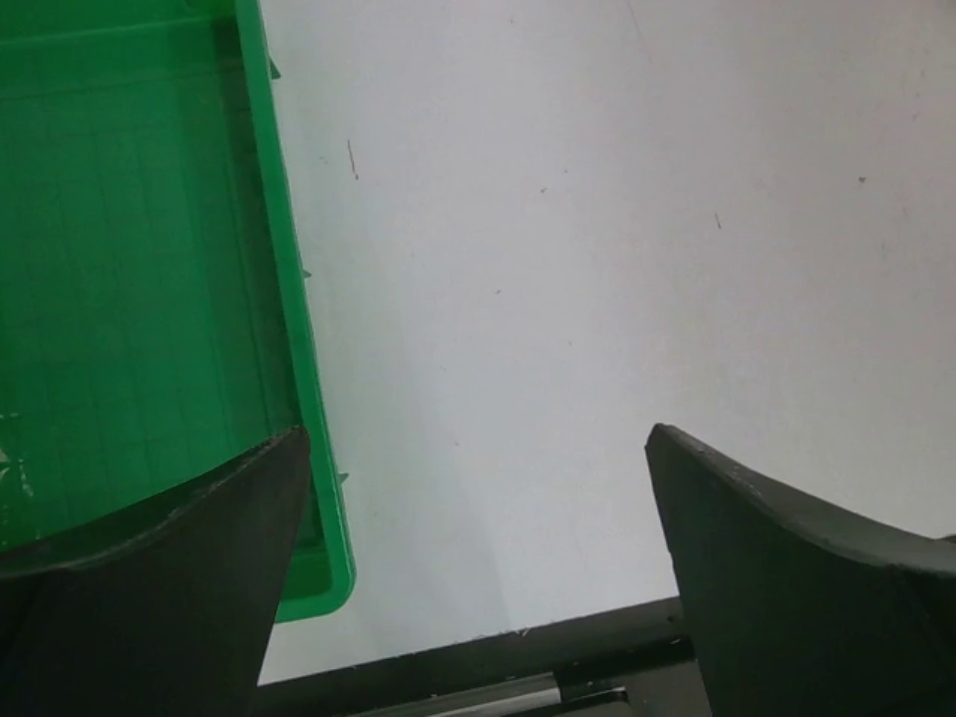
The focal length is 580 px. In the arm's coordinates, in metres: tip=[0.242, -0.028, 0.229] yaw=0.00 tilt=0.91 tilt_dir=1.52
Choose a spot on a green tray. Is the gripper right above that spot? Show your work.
Green tray: pixel (157, 354)
Where the gripper would land: (461, 407)
Gap right in the picture ≈ -0.192 m
Gap up in the picture ≈ 0.036 m
Picture right, in the arm's axes = (cos(yaw), sin(yaw)) = (cos(0.00), sin(0.00)) = (1.000, 0.000)
Picture up, in the arm's axes = (-sin(yaw), cos(yaw)) = (0.000, 1.000)
Move = gap right × picture right + gap up × picture up = -0.192 × (1.000, 0.000) + 0.036 × (0.000, 1.000) = (-0.192, 0.036) m
New position = tip + move = (0.242, -0.028) + (-0.192, 0.036) = (0.050, 0.008) m
Distance to move = √((-0.192)² + 0.036²) = 0.195 m
Lined up (within 0.02 m)? 0.195 ≥ 0.02, so no
